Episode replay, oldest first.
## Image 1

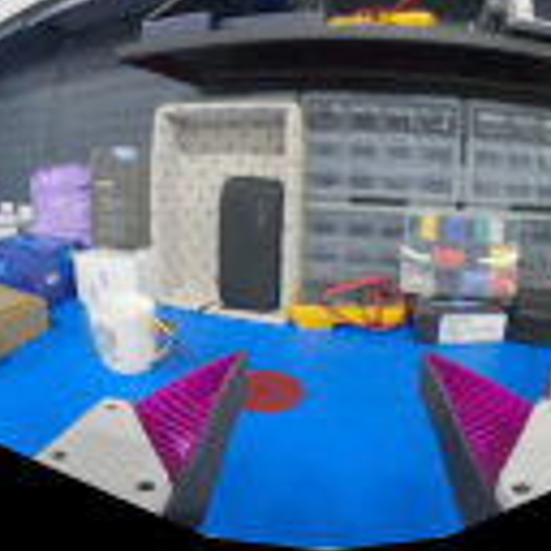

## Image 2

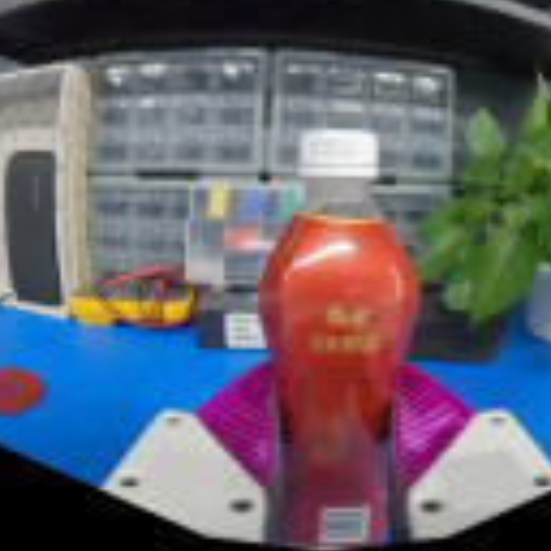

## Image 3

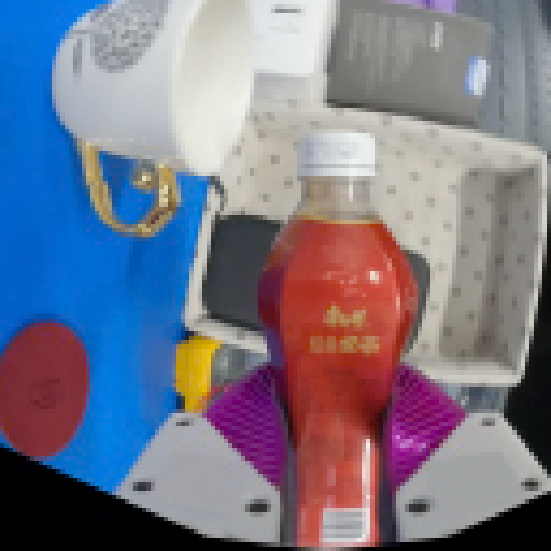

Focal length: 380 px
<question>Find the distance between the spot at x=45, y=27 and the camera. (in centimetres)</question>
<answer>13.3 cm</answer>
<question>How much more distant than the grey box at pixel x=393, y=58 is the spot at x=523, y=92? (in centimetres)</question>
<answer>19.3 cm</answer>
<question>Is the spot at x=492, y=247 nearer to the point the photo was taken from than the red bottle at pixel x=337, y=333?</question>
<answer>No</answer>
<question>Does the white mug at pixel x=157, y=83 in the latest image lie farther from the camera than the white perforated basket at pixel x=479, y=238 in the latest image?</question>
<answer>No</answer>
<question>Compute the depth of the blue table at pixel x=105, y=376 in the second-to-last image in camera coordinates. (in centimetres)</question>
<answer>38.5 cm</answer>
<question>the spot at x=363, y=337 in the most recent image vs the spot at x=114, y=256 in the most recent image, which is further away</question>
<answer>The spot at x=114, y=256 in the most recent image</answer>
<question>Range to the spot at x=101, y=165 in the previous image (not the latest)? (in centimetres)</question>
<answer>54.5 cm</answer>
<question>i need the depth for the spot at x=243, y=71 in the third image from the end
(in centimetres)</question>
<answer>72.6 cm</answer>
